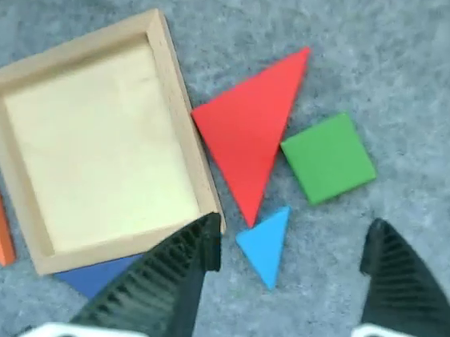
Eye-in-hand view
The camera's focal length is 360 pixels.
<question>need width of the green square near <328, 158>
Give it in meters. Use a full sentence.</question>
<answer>The breadth of the green square near <328, 158> is about 0.04 m.</answer>
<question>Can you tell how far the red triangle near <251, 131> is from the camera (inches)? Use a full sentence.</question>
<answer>Measured from the camera, the red triangle near <251, 131> is 7 in away.</answer>
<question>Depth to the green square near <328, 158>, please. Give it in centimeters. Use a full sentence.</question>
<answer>From the viewpoint of this photo, the green square near <328, 158> is 18 cm away.</answer>
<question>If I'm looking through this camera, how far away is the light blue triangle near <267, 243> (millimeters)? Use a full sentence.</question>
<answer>Looking through the camera, the light blue triangle near <267, 243> is about 188 mm away.</answer>
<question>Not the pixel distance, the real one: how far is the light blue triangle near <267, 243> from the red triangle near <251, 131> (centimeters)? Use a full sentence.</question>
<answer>As the crow flies, the light blue triangle near <267, 243> to the red triangle near <251, 131> is 6 cm.</answer>
